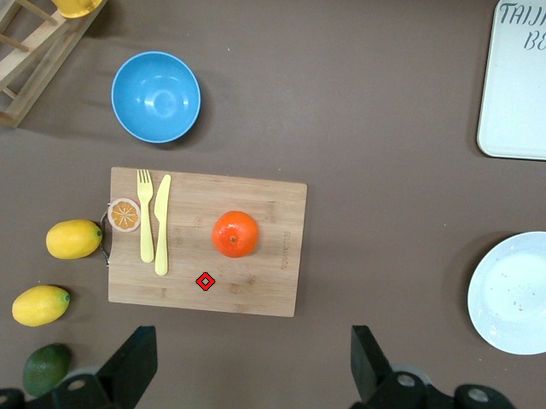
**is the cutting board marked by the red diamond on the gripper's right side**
no

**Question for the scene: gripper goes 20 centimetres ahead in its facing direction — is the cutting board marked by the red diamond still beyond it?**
yes

